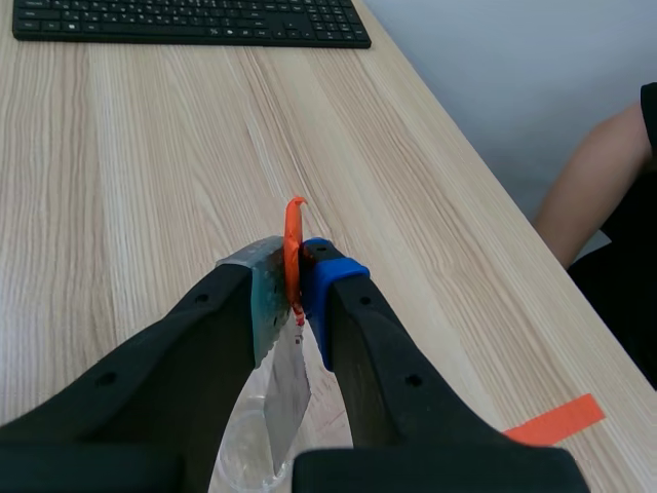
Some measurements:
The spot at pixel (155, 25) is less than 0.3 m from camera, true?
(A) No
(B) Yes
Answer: (A)
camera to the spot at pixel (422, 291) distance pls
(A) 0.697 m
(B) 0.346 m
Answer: (B)
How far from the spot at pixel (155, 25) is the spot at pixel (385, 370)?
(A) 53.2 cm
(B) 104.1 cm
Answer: (A)
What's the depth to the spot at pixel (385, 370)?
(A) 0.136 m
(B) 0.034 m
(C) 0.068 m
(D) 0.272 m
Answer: (C)
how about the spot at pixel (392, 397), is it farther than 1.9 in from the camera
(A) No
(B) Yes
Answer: (B)
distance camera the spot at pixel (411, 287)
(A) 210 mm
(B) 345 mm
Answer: (B)
